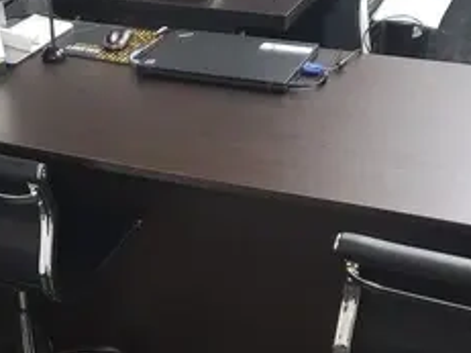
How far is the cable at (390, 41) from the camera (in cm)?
230.5
